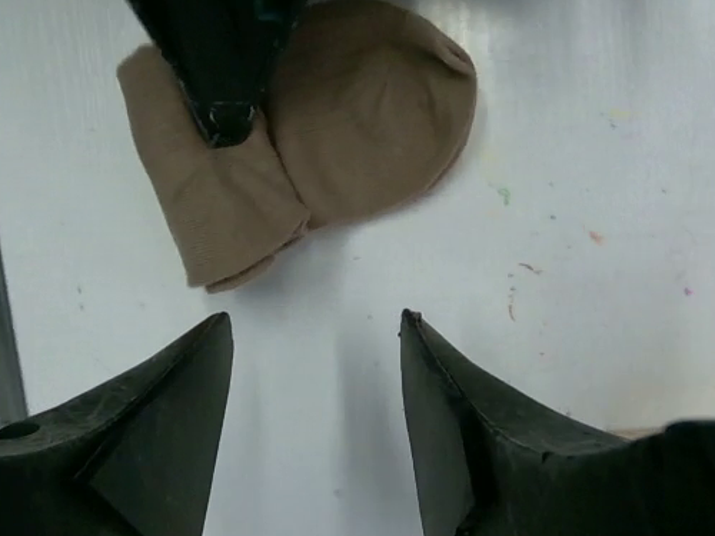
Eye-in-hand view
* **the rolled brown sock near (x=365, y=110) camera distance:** 8 inches
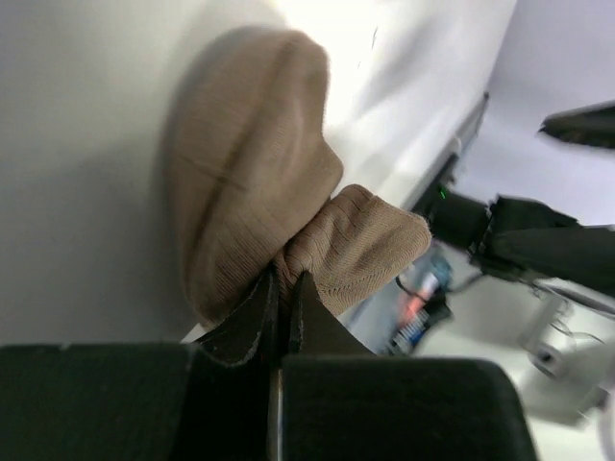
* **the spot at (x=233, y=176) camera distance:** 4 inches
